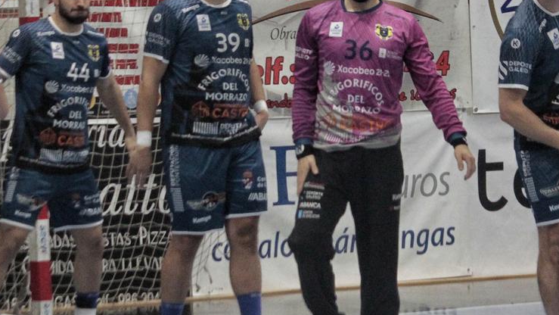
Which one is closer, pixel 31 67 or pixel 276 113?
pixel 31 67

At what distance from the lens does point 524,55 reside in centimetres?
1175

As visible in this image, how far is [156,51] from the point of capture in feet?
43.1

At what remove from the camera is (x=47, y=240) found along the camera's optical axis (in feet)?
50.9

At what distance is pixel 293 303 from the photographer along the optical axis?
18040 millimetres

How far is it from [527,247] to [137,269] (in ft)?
11.3

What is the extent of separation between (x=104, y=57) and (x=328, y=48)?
2.13 m

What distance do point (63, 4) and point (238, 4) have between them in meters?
0.93

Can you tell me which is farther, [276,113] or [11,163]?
[276,113]

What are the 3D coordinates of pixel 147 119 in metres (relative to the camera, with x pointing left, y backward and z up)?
(0.65, -13.18, 0.19)

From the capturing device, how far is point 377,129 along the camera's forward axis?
12.1 metres

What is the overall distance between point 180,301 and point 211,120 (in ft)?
3.10

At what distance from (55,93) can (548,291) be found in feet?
9.79

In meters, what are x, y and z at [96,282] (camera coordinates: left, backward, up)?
(0.98, -14.39, -0.67)

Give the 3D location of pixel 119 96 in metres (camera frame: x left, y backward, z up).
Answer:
(0.85, -14.30, 0.32)

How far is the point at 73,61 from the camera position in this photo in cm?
1367

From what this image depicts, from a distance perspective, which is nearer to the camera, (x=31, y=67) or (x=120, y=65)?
(x=31, y=67)

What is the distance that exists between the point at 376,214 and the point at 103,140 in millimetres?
6092

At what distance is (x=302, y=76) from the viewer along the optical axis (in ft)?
41.0

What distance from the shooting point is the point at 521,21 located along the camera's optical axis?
469 inches

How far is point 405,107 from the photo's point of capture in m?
19.6
